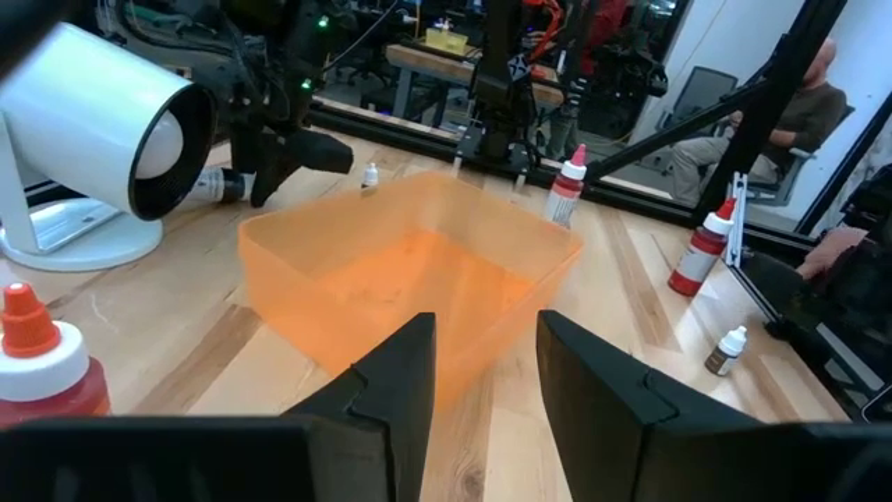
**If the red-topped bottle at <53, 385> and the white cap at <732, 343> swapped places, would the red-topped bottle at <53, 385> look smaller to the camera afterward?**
Yes.

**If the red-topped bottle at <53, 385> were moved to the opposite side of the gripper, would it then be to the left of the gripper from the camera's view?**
No.

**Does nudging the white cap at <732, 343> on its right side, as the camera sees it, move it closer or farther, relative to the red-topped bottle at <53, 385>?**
Closer.

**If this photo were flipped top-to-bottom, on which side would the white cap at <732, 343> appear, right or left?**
Right.

